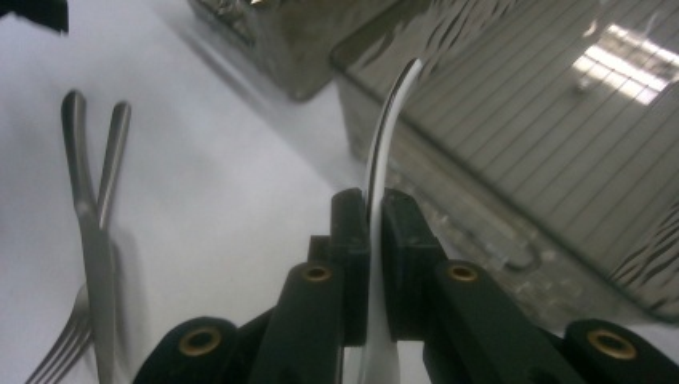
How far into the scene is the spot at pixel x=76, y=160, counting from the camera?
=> 0.237 m
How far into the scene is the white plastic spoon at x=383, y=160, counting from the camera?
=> 0.097 m
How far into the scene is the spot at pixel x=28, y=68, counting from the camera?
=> 0.287 m
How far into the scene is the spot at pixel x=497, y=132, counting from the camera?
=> 0.208 m
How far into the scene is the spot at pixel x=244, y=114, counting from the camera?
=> 0.240 m
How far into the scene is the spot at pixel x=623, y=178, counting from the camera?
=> 0.188 m
